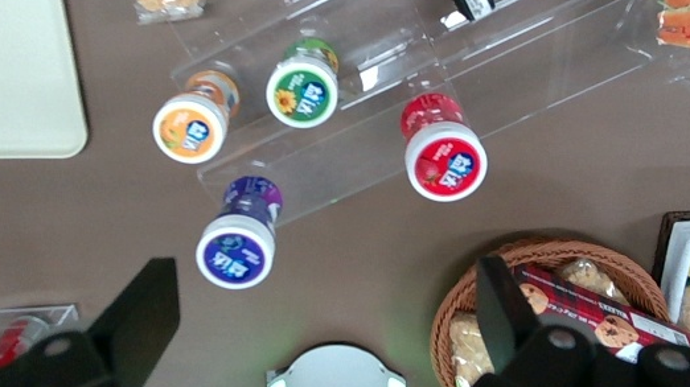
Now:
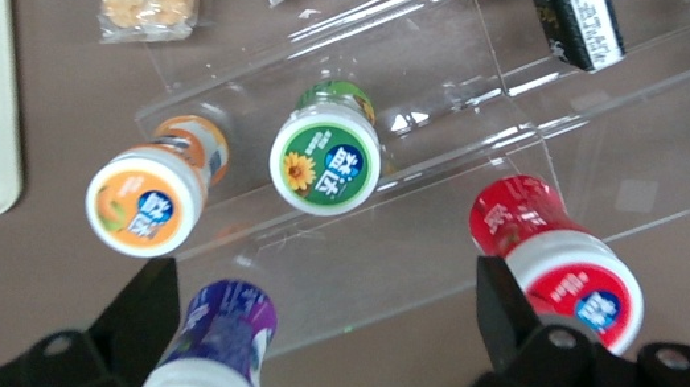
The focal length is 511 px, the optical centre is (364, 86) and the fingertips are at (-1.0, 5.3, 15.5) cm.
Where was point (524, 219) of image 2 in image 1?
[425, 119]
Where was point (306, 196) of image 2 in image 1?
[292, 116]
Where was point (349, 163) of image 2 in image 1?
[317, 93]
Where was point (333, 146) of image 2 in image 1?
[305, 83]
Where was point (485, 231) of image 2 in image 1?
[406, 128]
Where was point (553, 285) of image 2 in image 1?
[433, 152]
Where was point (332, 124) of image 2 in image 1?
[303, 69]
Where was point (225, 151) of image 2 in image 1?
[236, 93]
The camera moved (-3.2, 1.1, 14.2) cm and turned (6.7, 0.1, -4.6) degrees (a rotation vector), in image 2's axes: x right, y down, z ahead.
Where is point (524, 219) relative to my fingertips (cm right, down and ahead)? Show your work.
In image 1: (425, 119)
Lens distortion: small
With the camera's turn undone = (425, 119) rotated by (-6.7, -0.1, 4.6) degrees = (420, 185)
Parallax in x = 420 - 524 = -104 px
Pixels from centre = 420 - 364 = 56 px
Depth = (focal length × move right - pixels from centre × move ahead) / parallax = (511 × (-3.2) - 56 × 14.2) / (-104) = (-1635.2 - 795.2) / (-104) = -2430.4 / (-104) = 23.4 cm
Right of the camera = (x - centre x) × depth / focal length = (524 - 364) × 23.4 / 511 = 7.3 cm
Down from the camera = (y - centre y) × depth / focal length = (219 - 86) × 23.4 / 511 = 6.1 cm
Offset = (right, down, depth) - fingertips = (7.3, 6.1, 23.4) - (-1.0, 5.3, 15.5) = (8.3, 0.8, 7.9) cm
Between the fingers? no
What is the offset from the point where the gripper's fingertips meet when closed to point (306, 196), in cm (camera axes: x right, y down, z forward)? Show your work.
In image 1: (292, 116)
Lens distortion: small
With the camera's turn undone = (292, 116) rotated by (-6.7, -0.1, 4.6) degrees = (286, 171)
Parallax in y = 171 - 196 = -25 px
Pixels from centre = 171 - 86 = 85 px
Depth = (focal length × move down - pixels from centre × move ahead) / parallax = (511 × 1.1 - 85 × 14.2) / (-25) = (562.1 - 1207) / (-25) = -644.9 / (-25) = 25.8 cm
Right of the camera = (x - centre x) × depth / focal length = (306 - 364) × 25.8 / 511 = -2.9 cm
Down from the camera = (y - centre y) × depth / focal length = (196 - 86) × 25.8 / 511 = 5.6 cm
Offset = (right, down, depth) - fingertips = (-2.9, 5.6, 25.8) - (-1.0, 5.3, 15.5) = (-1.9, 0.3, 10.3) cm
Between the fingers? no
